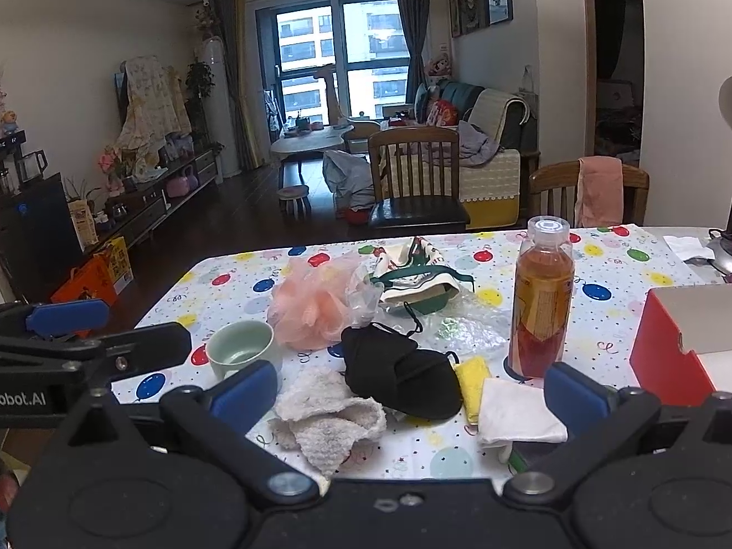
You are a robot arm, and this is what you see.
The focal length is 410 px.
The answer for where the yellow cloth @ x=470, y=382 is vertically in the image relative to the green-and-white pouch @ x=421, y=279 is down.
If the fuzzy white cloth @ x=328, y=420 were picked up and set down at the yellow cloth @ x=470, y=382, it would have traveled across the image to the right.
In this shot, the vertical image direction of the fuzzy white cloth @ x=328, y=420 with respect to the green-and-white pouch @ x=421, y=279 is down.
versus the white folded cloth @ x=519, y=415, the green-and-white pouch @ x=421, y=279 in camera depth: farther
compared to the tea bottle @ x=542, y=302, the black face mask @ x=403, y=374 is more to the left in this shot.
